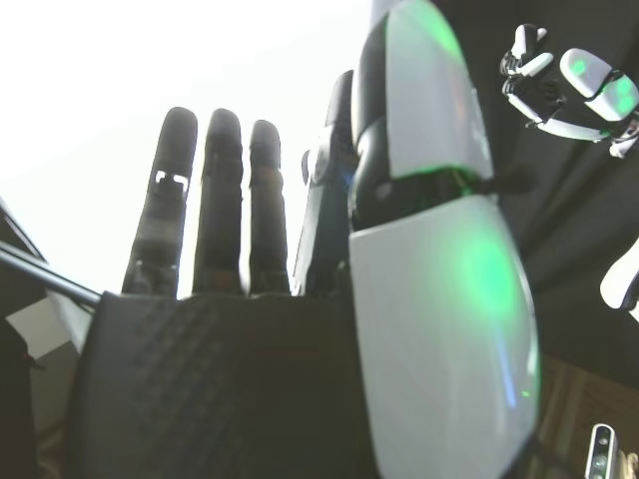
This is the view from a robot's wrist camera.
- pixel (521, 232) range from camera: 75 cm.
